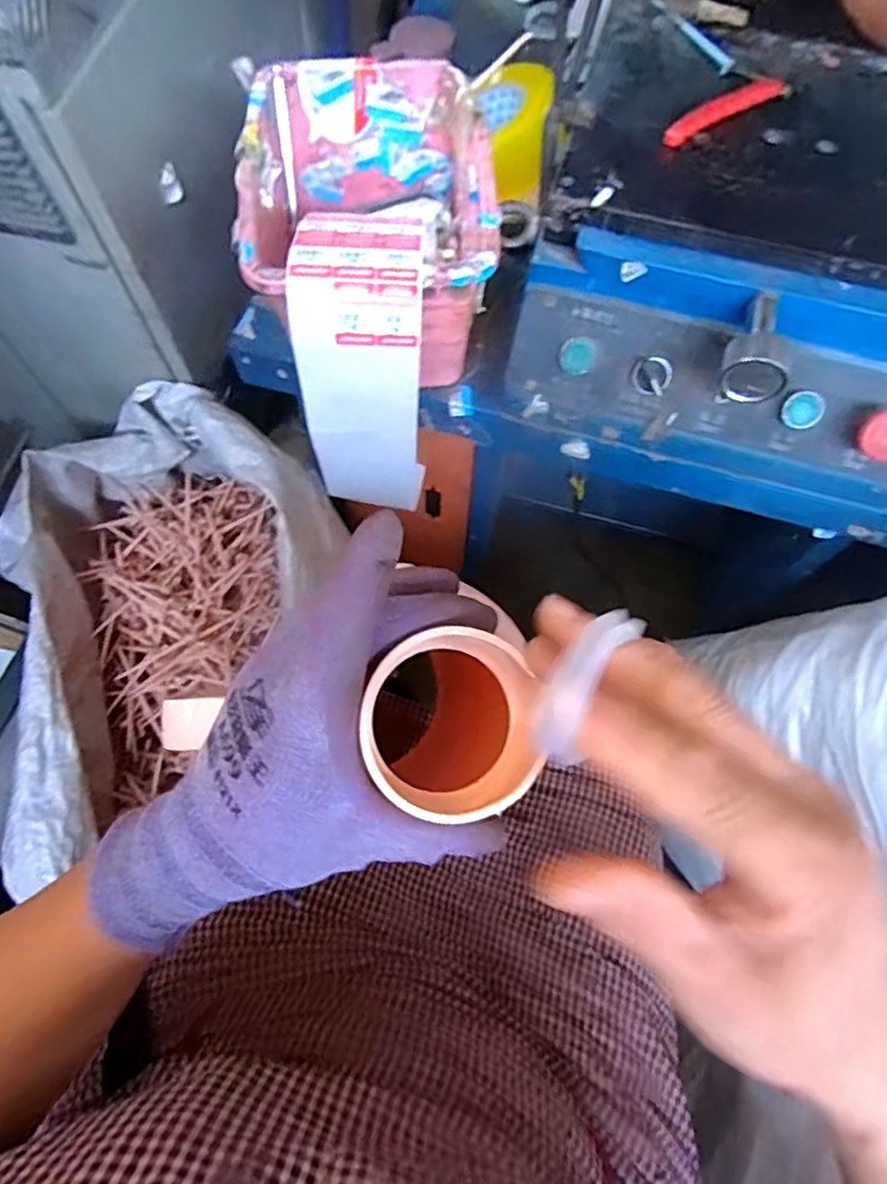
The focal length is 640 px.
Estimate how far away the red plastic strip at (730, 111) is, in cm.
45.6
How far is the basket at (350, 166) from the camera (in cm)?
50.6
